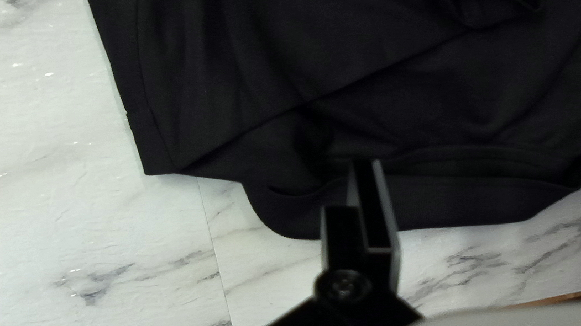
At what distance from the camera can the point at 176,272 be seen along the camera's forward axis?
1.158ft

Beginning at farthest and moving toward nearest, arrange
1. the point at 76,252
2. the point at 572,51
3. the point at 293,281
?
the point at 293,281 → the point at 76,252 → the point at 572,51

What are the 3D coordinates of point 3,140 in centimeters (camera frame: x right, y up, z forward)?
(-15.2, 1.2, 31.1)

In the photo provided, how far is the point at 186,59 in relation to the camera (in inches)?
11.13

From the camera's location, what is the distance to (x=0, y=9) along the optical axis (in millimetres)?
287

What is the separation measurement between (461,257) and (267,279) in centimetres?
12.6

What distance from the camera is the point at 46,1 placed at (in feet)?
0.94

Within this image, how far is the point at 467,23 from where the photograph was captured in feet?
0.98

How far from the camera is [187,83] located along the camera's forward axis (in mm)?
284

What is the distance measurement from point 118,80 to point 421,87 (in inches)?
6.19

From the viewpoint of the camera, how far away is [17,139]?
31.1cm

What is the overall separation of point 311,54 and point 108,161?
12.6 centimetres

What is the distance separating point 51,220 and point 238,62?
145 mm

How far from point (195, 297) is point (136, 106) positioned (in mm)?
132

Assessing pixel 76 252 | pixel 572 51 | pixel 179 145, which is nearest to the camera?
pixel 179 145

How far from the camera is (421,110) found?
319 mm

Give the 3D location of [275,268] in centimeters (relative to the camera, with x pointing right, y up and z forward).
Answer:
(-1.0, -6.6, 36.0)

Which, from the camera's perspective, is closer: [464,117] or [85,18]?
[85,18]

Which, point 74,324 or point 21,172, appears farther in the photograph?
point 74,324

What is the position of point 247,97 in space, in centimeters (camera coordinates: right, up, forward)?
(-2.1, 3.2, 28.4)

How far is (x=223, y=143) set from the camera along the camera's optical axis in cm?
28.6

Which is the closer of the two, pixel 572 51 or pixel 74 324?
pixel 572 51

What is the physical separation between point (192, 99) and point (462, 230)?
191mm
